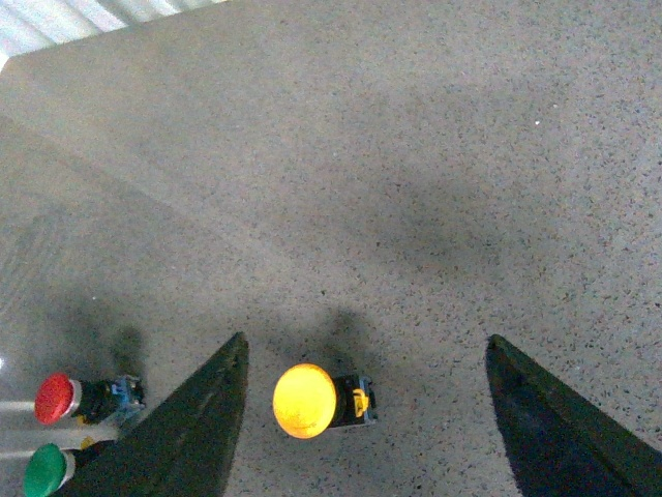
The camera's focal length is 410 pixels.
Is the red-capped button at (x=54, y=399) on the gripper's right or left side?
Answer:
left
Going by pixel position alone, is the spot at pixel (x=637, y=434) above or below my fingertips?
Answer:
below
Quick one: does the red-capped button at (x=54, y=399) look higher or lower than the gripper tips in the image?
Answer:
lower
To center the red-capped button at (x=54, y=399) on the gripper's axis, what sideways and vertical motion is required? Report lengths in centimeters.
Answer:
22.9 to the left, then 19.4 down
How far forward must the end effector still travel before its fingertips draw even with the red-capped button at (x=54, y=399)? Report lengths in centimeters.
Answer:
14.7
